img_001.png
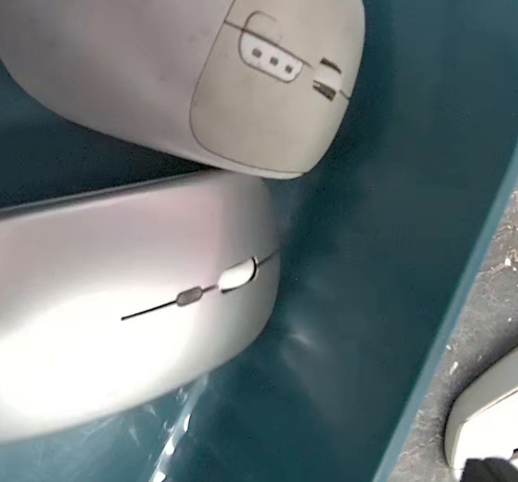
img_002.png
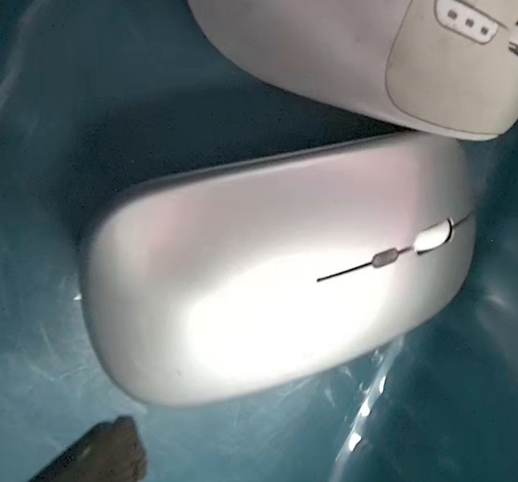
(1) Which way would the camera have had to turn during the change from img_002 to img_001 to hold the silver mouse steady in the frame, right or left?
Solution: left
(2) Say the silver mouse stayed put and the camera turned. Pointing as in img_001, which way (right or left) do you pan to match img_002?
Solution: left
